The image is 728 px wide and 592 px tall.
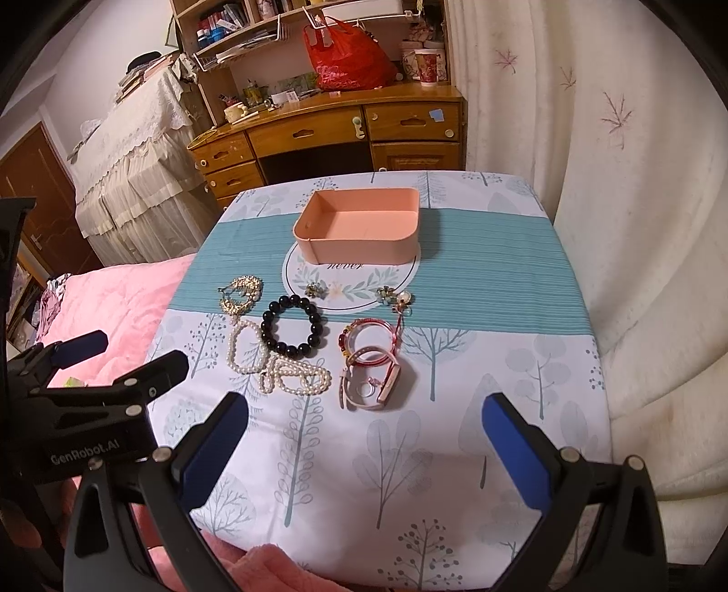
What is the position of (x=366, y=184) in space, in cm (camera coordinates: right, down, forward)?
(0.2, -25.5, 50.9)

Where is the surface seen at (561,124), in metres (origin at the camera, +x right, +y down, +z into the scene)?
(0.330, -0.320, 0.300)

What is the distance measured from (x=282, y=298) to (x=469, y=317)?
0.24 m

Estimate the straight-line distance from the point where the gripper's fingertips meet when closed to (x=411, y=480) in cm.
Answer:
15.9

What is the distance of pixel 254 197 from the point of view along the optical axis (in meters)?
0.57

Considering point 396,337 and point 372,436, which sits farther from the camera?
point 396,337

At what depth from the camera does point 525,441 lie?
7.4 cm

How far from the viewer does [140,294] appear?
2.188 ft

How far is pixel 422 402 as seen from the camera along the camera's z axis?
267mm

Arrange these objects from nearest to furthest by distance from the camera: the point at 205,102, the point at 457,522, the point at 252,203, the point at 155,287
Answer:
the point at 457,522 < the point at 252,203 < the point at 155,287 < the point at 205,102

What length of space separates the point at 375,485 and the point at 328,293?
24.1 cm

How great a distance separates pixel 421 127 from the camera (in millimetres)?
816

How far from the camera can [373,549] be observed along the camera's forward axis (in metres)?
0.19

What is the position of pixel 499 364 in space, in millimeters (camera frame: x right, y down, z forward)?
(144, 56, 273)

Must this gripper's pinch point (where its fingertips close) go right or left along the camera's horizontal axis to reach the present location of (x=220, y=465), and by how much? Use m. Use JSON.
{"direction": "left", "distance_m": 0.053}

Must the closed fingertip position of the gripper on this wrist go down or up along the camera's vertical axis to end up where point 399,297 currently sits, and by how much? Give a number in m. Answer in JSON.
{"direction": "up", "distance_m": 0.056}

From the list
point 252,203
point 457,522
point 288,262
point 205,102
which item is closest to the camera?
point 457,522

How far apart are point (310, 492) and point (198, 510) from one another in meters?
0.15

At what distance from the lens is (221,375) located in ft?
1.05

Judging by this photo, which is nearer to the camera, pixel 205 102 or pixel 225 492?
pixel 225 492

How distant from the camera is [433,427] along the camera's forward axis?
0.822 feet

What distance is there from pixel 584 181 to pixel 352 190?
1.164ft

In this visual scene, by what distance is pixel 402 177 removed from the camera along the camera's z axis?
507mm

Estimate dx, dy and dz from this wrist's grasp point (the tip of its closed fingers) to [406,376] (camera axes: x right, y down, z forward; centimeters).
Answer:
(4.1, 3.0, 15.6)

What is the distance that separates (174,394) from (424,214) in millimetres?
472

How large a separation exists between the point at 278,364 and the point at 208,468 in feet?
0.82

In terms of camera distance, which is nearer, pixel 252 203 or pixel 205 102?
pixel 252 203
